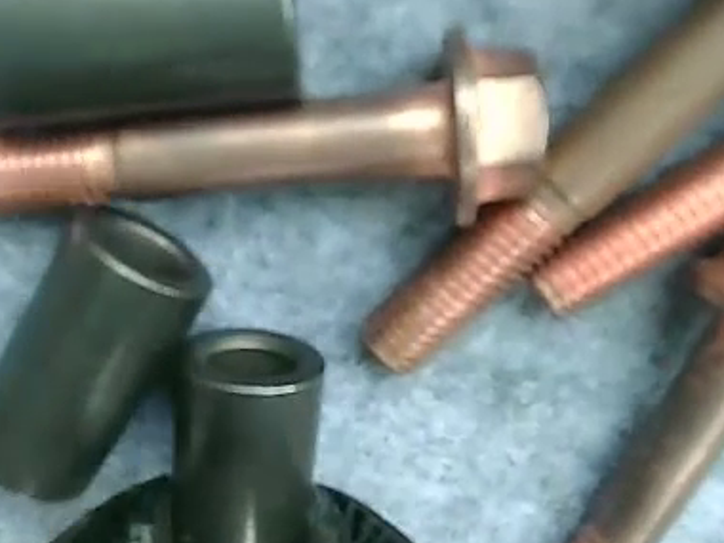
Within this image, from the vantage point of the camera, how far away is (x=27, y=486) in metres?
0.10

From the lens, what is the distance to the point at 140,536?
0.334 ft

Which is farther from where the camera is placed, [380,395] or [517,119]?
[380,395]

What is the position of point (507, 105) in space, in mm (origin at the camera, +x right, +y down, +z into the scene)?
(14, -16, 88)

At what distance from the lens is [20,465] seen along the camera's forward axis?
3.96 inches

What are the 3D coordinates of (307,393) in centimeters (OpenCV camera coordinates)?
(-0.6, 1.4, 9.6)

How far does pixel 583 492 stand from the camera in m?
0.12

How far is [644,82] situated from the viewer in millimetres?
96

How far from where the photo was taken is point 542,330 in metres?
0.11

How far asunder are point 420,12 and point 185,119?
0.03 metres

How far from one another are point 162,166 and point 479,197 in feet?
0.11

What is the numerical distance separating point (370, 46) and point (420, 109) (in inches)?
0.52

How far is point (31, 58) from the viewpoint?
0.271 feet

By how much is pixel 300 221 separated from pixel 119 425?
34 mm

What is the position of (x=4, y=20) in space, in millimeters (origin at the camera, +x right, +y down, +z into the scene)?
(-34, -24, 81)

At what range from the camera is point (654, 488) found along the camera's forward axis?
0.374ft

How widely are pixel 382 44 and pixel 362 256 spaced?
25mm

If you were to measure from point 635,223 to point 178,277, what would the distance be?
0.173 feet

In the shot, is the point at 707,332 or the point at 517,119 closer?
the point at 517,119

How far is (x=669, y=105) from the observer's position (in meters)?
0.10
